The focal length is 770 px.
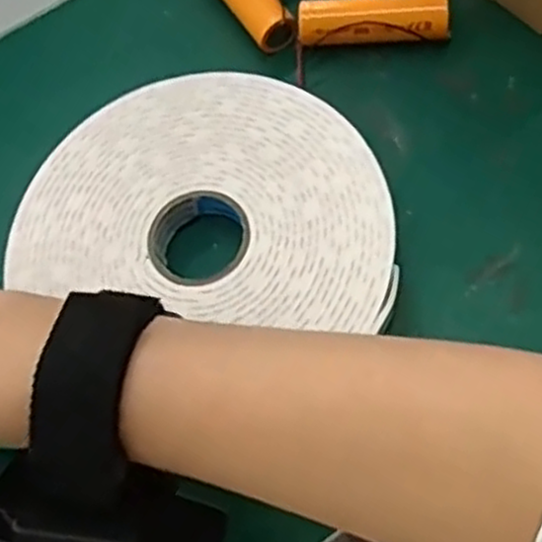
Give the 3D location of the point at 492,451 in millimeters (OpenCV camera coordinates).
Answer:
(54, 44, 189)

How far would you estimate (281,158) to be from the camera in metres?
0.335

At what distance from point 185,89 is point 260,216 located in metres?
0.076

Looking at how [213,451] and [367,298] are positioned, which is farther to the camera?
[367,298]

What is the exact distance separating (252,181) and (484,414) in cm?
17.2

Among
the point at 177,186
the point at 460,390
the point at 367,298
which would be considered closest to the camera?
the point at 460,390

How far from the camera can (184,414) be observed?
0.208 meters

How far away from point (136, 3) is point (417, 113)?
6.29 inches

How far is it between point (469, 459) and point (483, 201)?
0.557ft

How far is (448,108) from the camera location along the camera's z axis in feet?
1.163

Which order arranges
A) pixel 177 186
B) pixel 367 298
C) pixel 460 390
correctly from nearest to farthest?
pixel 460 390 → pixel 367 298 → pixel 177 186

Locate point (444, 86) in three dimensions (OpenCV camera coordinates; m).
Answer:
(0.083, -0.088, 0.360)

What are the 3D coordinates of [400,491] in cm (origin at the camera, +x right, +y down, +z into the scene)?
(3.2, 5.5, 19.5)

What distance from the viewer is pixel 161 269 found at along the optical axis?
1.068ft

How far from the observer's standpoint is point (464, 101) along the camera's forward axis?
1.165 feet

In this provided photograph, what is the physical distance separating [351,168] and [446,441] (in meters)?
0.160

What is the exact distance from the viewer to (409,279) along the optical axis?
321 millimetres

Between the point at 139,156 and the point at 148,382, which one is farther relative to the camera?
the point at 139,156

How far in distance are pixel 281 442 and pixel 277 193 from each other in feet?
0.482

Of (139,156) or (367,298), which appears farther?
(139,156)

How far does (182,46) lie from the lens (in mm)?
392

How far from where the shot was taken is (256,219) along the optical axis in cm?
32.6

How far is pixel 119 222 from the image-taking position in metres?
0.335
